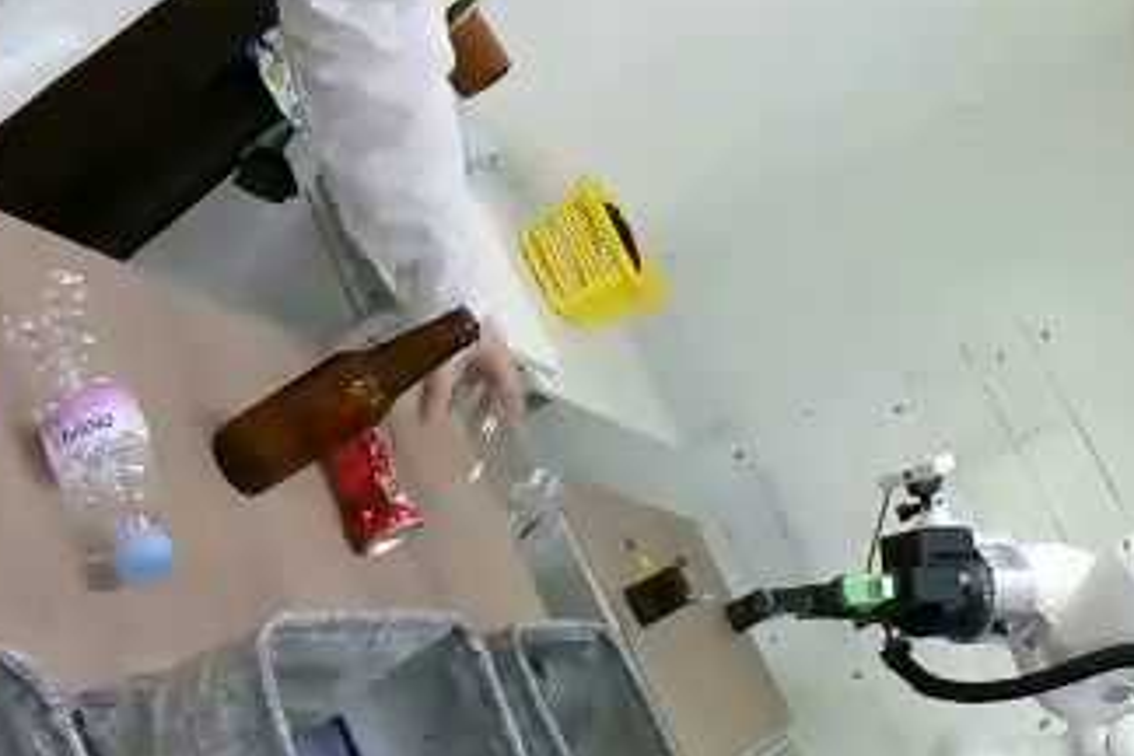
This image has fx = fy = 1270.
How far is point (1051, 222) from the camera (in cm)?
333.1
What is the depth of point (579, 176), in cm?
299.4
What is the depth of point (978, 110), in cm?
341.6
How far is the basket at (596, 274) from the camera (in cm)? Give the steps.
Actual size ≈ 28.2 cm
Opposite edges: (553, 206), (621, 316)
Apparent size = √((621 - 553)² + (316 - 206)²) = 129 px
Depth = focal length · actual size / apparent size = 1270 · 28.2 / 129 = 277.6 cm
